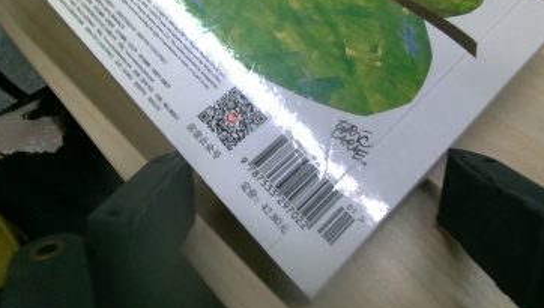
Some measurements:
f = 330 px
- What's the z-distance of the book at pixel (308, 102) from the camera (millimetres)? Number only.
= 99
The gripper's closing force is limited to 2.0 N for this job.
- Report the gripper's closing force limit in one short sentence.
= The closing force limit is 2.0 N.
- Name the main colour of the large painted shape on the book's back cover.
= Mostly green
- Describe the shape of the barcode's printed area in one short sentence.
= The barcode's main printed area is roughly rectangular.
- How far away from the viewer does the point at (187, 11) sit (millimetres)? Number only.
= 107
- distance from the book at pixel (308, 102) to the point at (157, 69) (millimetres)? Number only.
= 49
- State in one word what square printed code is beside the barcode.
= QR
- What's the range from the camera to the point at (469, 266) (millimetres)? Number only.
= 91
